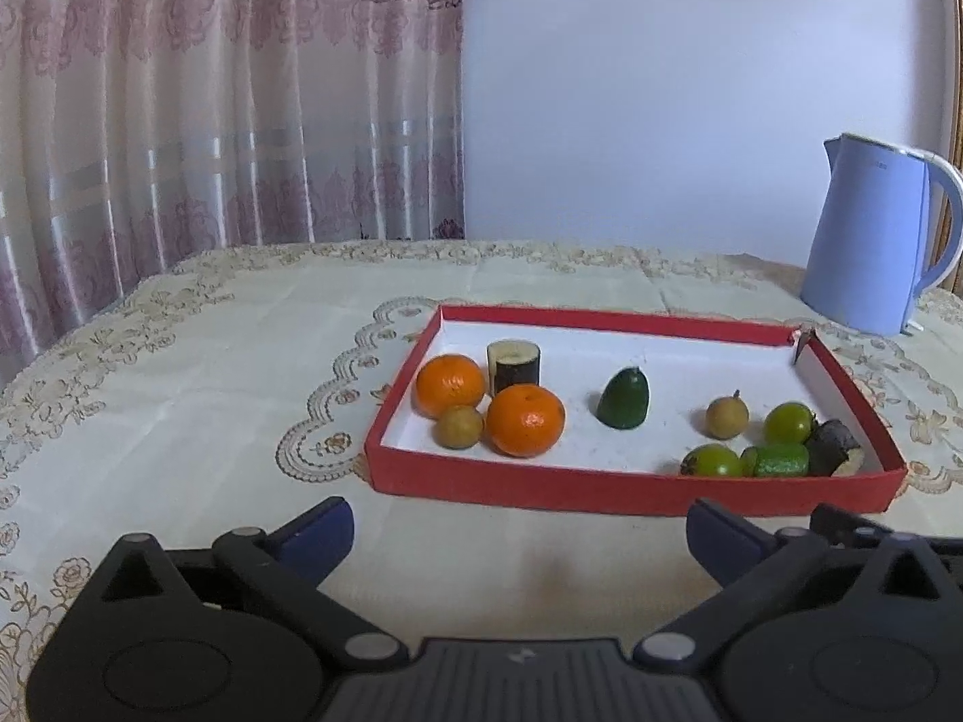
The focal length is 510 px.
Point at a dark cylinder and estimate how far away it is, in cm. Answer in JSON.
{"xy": [513, 364], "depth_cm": 32.6}
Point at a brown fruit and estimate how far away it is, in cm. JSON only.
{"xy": [459, 427], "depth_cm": 28.8}
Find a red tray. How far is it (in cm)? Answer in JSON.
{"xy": [604, 488], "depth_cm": 24.5}
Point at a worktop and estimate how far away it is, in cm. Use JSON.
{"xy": [196, 383], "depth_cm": 35.3}
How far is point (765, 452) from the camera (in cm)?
25.6
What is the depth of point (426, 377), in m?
0.311
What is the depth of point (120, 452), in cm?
27.2
